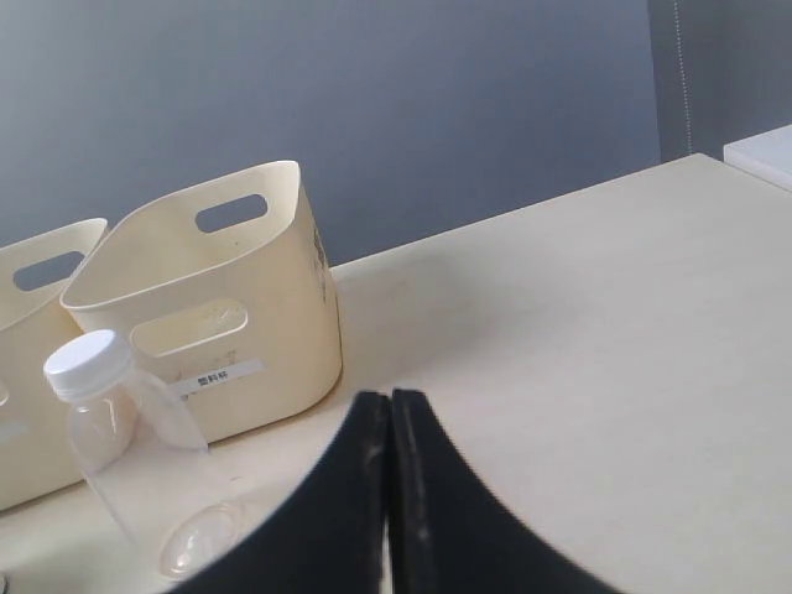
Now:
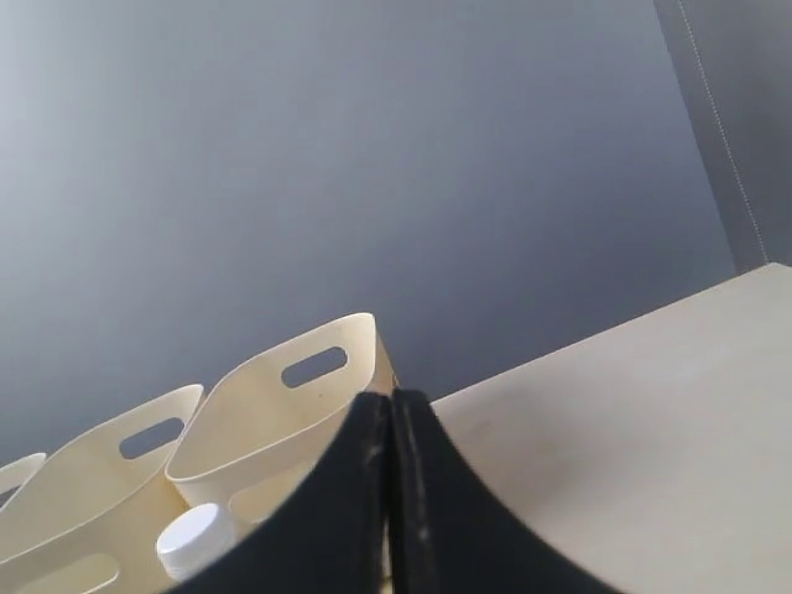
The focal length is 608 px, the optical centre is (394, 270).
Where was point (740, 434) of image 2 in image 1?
[640, 309]
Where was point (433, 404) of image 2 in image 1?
[352, 262]
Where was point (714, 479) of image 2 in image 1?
[610, 346]
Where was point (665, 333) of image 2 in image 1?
[586, 212]
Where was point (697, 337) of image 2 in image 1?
[615, 218]
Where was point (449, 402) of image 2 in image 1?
[368, 262]
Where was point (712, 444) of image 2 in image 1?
[612, 316]
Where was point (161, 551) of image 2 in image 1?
[49, 372]
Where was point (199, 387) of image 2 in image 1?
[102, 222]
